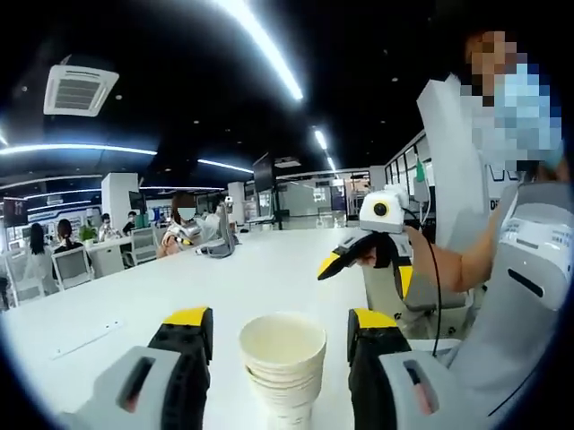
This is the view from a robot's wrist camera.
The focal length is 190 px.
[INFO] lens-to-pixel (403, 325) distance (centimetres): 109
[INFO] pixel (422, 182) to pixel (308, 115) dist (centimetres): 234
[INFO] pixel (418, 135) camera range (centimetres): 349
[INFO] additional distance pixel (146, 173) beyond pixel (160, 319) (centimetres): 428
[INFO] distance from camera to pixel (430, 334) (centimetres): 84
